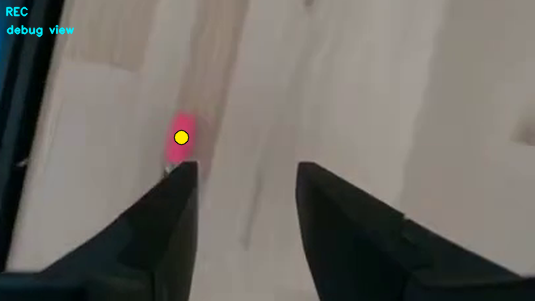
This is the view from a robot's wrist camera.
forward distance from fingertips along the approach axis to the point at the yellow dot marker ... 104 millimeters.
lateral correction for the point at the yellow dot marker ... Left.
